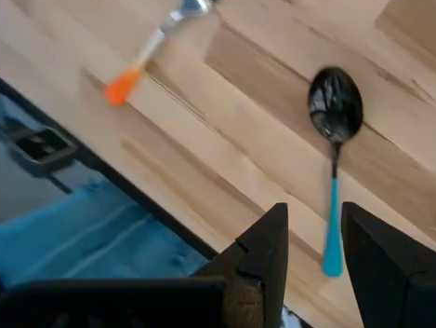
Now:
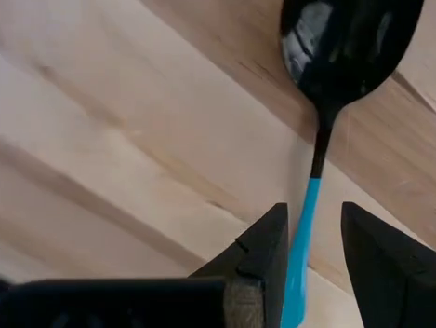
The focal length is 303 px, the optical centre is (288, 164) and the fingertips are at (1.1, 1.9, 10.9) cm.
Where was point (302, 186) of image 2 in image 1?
[329, 183]
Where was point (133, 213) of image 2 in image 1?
[250, 198]
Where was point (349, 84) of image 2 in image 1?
[343, 129]
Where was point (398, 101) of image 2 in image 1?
[372, 138]
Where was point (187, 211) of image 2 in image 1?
[276, 197]
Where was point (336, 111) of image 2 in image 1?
[340, 144]
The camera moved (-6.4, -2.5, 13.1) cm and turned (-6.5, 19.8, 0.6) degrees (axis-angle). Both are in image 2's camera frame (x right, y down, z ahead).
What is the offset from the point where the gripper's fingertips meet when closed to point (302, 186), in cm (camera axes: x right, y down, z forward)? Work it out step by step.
Match in image 1: (329, 183)
Lens distortion: small
Without the rotation = (329, 183) rotated by (6.5, -19.8, -0.6) degrees = (223, 148)
Shift in x = 223 - 302 = -79 px
Pixels from centre = 223 - 288 = -65 px
Depth = (focal length * move right - pixels from centre * move ahead) / shift = (303 * (-6.4) - (-65) * 13.1) / (-79) = (-1939.2 - (-851.5)) / (-79) = -1087.7 / (-79) = 13.8 cm
Right of the camera = (x - centre x) * depth / focal length = (302 - 288) * 13.8 / 303 = 0.6 cm
Down from the camera = (y - centre y) * depth / focal length = (186 - 164) * 13.8 / 303 = 1.0 cm
From the fingertips = (right, down, depth) - fingertips = (0.6, 1.0, 13.8) - (1.1, 1.9, 10.9) = (-0.5, -0.9, 2.9) cm
If I closed now, would that point be between the fingertips? no
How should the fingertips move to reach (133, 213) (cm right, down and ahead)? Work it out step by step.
Match in image 1: (250, 198)
Lens distortion: small
Without the rotation = (250, 198) rotated by (6.5, -19.8, -0.6) degrees = (135, 166)
Shift in y = 166 - 213 = -47 px
Pixels from centre = 166 - 164 = 2 px
Depth = (focal length * move down - pixels from centre * move ahead) / shift = (303 * (-2.5) - 2 * 13.1) / (-47) = (-757.5 - 26.2) / (-47) = -783.7 / (-47) = 16.7 cm
Right of the camera = (x - centre x) * depth / focal length = (133 - 288) * 16.7 / 303 = -8.5 cm
Down from the camera = (y - centre y) * depth / focal length = (213 - 164) * 16.7 / 303 = 2.7 cm
From the fingertips = (right, down, depth) - fingertips = (-8.5, 2.7, 16.7) - (1.1, 1.9, 10.9) = (-9.6, 0.8, 5.8) cm
If I closed now, would that point be between the fingertips? no
